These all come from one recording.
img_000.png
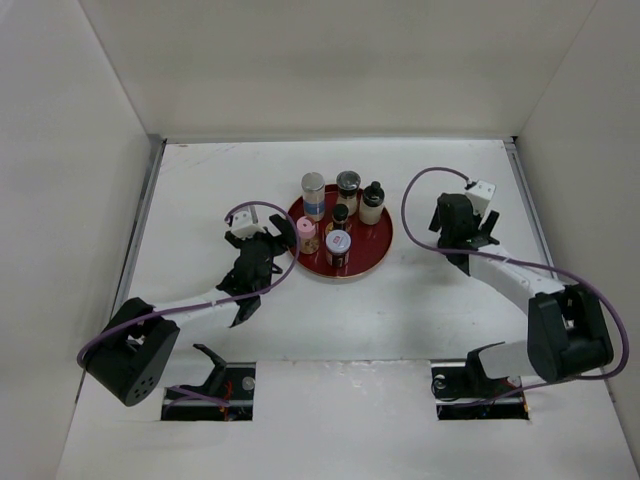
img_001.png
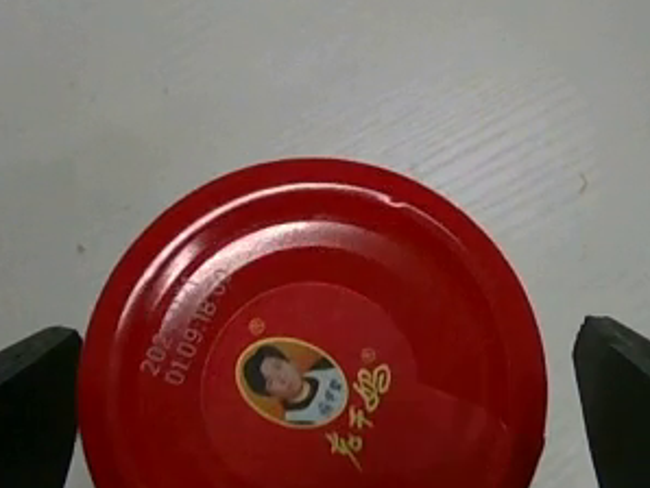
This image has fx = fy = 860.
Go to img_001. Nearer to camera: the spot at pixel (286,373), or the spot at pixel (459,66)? The spot at pixel (286,373)
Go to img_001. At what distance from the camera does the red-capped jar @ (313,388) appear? 4.6 inches
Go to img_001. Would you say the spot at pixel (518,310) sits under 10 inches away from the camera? Yes
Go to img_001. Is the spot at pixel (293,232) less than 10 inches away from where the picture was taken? Yes
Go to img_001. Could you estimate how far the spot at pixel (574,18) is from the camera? 10.8 inches
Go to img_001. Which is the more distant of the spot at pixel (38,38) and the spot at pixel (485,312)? The spot at pixel (38,38)
